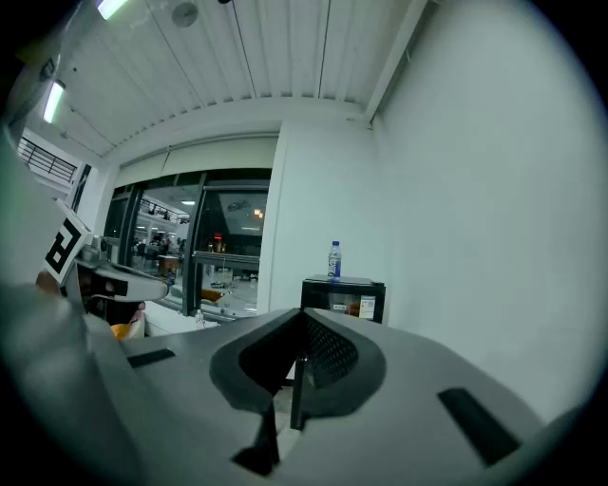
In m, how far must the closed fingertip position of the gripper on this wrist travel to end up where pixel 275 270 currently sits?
1.014

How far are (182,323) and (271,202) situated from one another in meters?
1.491

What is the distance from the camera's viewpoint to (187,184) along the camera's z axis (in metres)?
1.552

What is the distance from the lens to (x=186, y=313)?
120.6 cm

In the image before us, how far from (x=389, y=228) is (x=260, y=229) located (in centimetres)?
120.4

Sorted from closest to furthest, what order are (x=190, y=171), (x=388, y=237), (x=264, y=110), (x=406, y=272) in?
(x=406, y=272) < (x=388, y=237) < (x=264, y=110) < (x=190, y=171)

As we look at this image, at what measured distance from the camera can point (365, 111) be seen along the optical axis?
48.12 inches

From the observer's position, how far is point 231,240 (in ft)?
4.679

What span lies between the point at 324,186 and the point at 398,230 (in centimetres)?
70.3

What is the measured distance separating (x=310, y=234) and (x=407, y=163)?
954mm

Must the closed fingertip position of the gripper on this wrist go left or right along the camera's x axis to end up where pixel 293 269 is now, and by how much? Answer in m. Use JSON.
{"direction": "left", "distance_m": 0.088}

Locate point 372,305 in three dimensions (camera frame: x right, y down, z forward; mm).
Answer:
(304, 298, 580)

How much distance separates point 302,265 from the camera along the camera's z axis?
107.5cm

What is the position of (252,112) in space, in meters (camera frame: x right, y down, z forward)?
(-0.620, -1.480, 1.285)

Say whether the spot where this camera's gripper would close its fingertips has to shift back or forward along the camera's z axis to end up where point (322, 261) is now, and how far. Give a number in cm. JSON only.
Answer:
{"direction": "forward", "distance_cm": 97.0}

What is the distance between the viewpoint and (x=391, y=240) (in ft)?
3.387

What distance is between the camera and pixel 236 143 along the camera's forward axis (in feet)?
4.888

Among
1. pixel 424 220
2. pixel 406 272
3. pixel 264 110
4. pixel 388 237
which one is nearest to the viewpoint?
pixel 424 220

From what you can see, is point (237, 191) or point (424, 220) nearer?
point (424, 220)

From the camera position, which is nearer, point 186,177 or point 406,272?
point 406,272

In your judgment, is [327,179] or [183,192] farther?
[183,192]

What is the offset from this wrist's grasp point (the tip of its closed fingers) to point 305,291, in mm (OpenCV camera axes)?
(7, 193, 540)

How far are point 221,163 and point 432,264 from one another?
216.6 cm

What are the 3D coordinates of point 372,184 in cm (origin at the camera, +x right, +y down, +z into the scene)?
(60.7, -49.4, 117.7)

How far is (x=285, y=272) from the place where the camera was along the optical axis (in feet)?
3.515

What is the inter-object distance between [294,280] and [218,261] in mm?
859

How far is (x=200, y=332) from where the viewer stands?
59 mm
